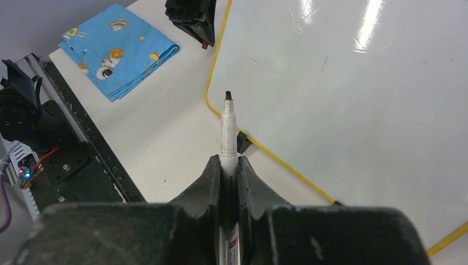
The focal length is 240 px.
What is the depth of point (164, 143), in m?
0.409
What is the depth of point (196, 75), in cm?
47.4
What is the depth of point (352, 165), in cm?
26.9
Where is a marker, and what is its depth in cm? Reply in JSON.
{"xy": [229, 157], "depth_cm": 12.2}
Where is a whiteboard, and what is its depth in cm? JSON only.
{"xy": [341, 72], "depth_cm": 25.1}
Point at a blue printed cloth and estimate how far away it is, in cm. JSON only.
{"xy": [117, 48], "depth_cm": 54.1}
